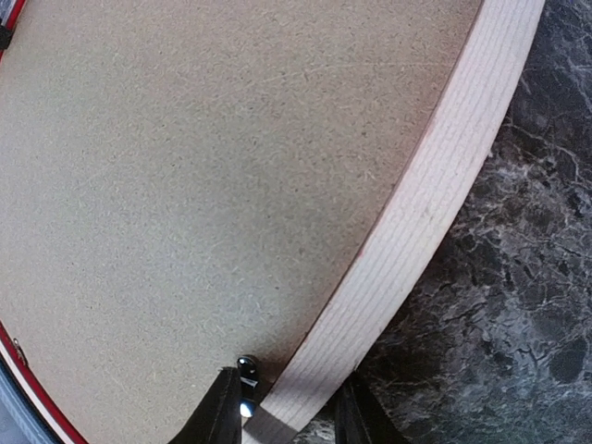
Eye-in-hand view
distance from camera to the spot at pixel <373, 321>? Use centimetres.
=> The depth is 7.7 cm.
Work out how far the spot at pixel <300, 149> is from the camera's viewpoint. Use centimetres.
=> That's 9.3 cm.
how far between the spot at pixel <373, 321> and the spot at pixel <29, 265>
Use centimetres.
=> That's roughly 18.7 cm.
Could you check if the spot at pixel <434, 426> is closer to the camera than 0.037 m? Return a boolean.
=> false
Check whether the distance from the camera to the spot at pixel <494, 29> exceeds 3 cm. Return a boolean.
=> true
